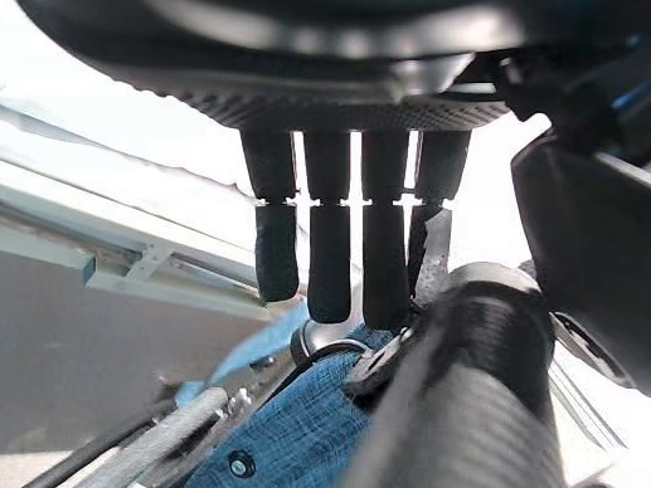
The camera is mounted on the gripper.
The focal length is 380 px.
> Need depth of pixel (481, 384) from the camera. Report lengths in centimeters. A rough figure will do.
That's 7 cm.
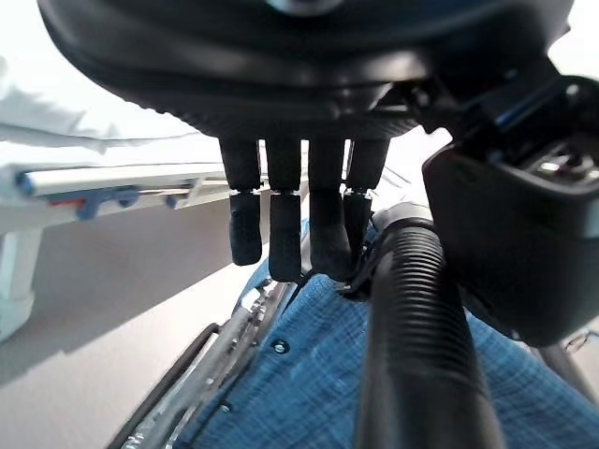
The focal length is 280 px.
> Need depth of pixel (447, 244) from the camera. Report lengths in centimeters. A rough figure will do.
That's 8 cm.
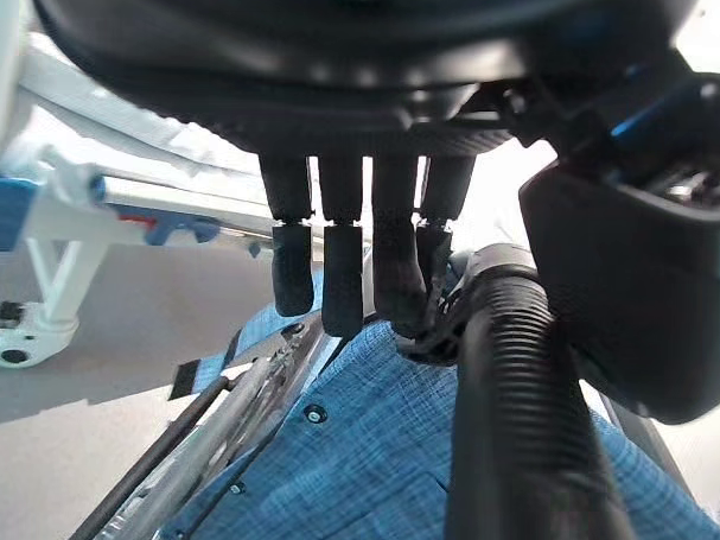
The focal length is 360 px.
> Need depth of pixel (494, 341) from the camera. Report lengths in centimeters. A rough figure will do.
That's 7 cm.
